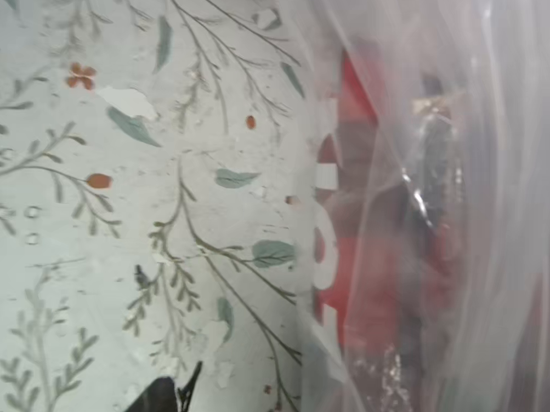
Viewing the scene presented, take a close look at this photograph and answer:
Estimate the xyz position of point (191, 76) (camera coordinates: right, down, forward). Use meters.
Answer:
(-0.047, -0.070, 0.217)

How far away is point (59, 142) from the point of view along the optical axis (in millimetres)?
195

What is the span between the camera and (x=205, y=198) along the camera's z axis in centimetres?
20.5

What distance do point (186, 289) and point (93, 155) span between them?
80 mm

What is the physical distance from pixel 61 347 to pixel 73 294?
0.071 ft

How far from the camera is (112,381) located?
180mm

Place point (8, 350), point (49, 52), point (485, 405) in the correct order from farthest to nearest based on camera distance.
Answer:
point (49, 52) → point (8, 350) → point (485, 405)

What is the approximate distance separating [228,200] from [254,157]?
2.8 centimetres

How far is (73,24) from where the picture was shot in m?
0.21

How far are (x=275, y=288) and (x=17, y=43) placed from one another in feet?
0.59

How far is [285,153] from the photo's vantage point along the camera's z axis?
22.0cm

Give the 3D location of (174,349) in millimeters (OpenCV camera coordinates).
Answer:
(-48, 65, 187)

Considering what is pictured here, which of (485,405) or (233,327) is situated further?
(233,327)

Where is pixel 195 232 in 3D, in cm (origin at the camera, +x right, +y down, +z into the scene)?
(-4.1, 1.2, 20.0)

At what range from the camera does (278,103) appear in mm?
225

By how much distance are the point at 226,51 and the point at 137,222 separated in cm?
10.8

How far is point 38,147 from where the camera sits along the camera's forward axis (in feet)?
0.63

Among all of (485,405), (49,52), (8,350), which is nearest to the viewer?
(485,405)

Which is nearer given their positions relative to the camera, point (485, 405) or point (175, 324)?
point (485, 405)

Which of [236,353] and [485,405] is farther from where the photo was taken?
[236,353]

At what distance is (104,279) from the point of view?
18.7cm

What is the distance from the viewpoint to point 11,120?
0.19 meters

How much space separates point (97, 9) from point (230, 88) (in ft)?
0.27
